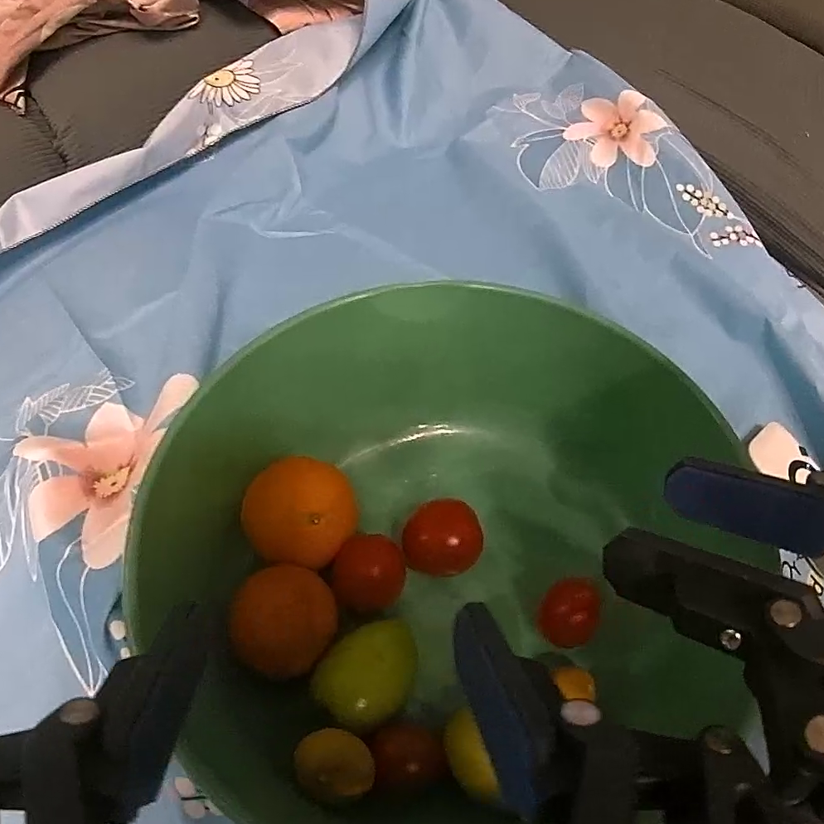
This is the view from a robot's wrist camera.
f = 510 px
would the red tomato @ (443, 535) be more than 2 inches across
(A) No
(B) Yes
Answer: A
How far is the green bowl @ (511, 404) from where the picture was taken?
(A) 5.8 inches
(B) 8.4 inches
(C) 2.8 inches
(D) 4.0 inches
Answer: B
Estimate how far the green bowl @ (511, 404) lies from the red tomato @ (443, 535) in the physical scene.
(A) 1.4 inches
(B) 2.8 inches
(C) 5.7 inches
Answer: B
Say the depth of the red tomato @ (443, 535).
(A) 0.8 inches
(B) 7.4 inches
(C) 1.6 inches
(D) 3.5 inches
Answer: B
